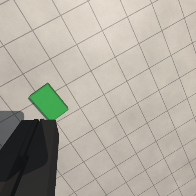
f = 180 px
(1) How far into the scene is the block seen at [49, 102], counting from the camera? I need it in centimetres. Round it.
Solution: 21
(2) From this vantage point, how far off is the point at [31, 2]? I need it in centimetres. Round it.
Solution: 20
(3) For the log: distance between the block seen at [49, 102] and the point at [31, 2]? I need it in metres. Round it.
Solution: 0.11
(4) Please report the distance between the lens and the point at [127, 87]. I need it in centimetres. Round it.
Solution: 25
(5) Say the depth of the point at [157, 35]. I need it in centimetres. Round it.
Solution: 24
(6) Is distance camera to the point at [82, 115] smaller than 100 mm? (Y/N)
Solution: N.
